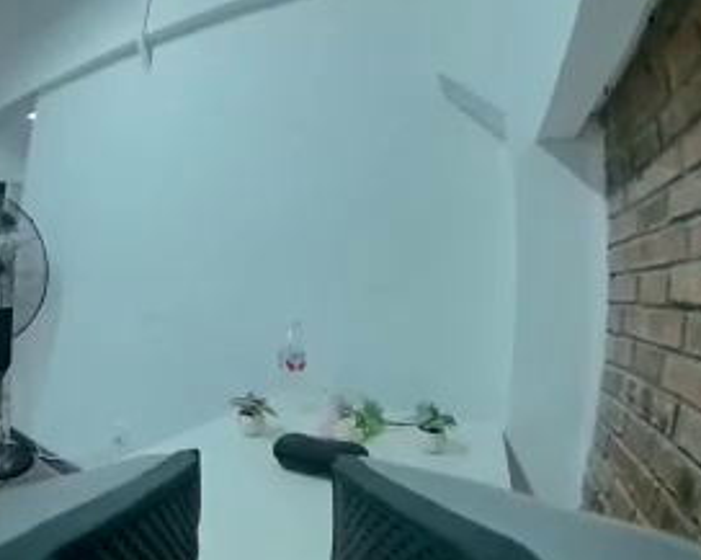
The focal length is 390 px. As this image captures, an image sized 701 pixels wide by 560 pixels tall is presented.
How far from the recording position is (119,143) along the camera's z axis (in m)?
1.38

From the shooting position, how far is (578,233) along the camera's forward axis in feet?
2.74

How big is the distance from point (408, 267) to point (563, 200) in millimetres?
427

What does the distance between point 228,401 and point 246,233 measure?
56.4 cm

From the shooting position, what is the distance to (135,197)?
1344 millimetres

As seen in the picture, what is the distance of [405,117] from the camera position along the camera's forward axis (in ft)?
3.61

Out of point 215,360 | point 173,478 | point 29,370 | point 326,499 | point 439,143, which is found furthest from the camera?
point 29,370

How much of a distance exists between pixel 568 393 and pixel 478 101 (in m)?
0.72

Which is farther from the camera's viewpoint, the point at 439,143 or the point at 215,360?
the point at 215,360

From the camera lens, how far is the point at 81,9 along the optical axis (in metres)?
1.45

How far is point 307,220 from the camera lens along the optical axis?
1.16 metres

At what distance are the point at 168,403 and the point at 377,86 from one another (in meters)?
1.30

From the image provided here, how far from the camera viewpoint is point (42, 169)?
1527 mm

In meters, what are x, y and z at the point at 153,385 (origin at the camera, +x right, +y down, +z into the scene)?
(-0.723, 0.406, 1.290)

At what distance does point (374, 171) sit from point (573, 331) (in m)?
0.67

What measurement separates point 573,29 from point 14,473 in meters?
2.40

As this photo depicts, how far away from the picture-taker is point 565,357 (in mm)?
832

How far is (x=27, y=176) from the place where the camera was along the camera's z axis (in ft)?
5.15

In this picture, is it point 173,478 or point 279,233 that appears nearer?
point 173,478

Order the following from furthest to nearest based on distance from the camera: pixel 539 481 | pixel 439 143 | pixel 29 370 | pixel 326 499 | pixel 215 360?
pixel 29 370 > pixel 215 360 > pixel 439 143 > pixel 539 481 > pixel 326 499

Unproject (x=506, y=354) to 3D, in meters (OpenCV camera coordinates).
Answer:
(0.411, 0.194, 1.006)

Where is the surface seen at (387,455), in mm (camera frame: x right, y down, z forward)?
(76, 323, 694)

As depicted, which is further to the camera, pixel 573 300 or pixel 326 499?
pixel 573 300
